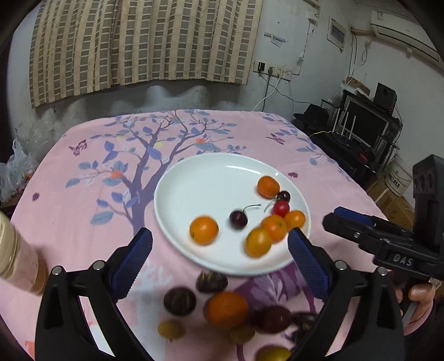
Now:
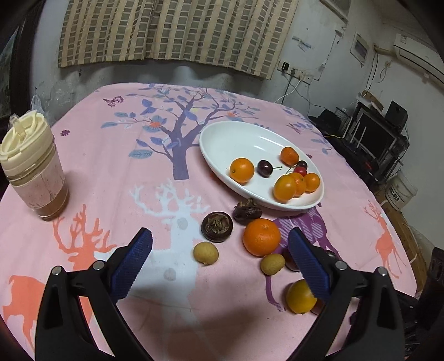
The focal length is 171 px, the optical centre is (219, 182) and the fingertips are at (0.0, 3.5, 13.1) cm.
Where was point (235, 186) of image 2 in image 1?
[193, 259]
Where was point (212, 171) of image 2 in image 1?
[168, 241]
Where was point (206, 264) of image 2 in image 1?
[173, 339]
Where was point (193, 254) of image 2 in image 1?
[158, 331]
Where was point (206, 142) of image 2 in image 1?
[162, 198]
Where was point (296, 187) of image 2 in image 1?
[272, 237]
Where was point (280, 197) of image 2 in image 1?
[253, 254]
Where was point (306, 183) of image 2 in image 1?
[287, 225]
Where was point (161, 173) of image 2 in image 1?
[121, 240]
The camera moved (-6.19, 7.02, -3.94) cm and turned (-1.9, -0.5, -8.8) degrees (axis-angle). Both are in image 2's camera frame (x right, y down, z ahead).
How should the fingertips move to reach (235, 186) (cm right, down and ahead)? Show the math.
Same point in image 1: (193, 259)
Lens distortion: too large to triangulate
Estimated depth ≈ 22.0 cm
Right of the camera = (x - centre x) × depth / focal length = (235 - 219) × 22.0 / 171 = 2.1 cm
Down from the camera = (y - centre y) × depth / focal length = (186 - 182) × 22.0 / 171 = 0.5 cm
From the fingertips = (right, down, depth) - fingertips = (2.1, 0.5, 22.0) - (0.0, 3.5, 13.1) = (2.1, -3.0, 8.9) cm
Between the fingers? no
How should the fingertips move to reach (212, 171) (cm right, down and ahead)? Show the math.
Same point in image 1: (168, 241)
Lens distortion: small
Corrected for the turn = (168, 241) rotated by (1.9, 0.5, 8.8) degrees = (162, 226)
Disparity in y = 226 - 171 = 55 px
Pixels from centre = 226 - 182 = 44 px
Depth = (focal length × move down - pixels from centre × move ahead) / disparity = (171 × 7.02 - 44 × (-3.94)) / 55 = (1200.42 - (-173.36)) / 55 = 1373.78 / 55 = 25.0 cm
Right of the camera = (x - centre x) × depth / focal length = (212 - 219) × 25.0 / 171 = -1.0 cm
Down from the camera = (y - centre y) × depth / focal length = (171 - 182) × 25.0 / 171 = -1.6 cm
From the fingertips = (right, down, depth) - fingertips = (-1.0, -1.6, 25.0) - (0.0, 3.5, 13.1) = (-1.0, -5.1, 11.9) cm
Between the fingers? no
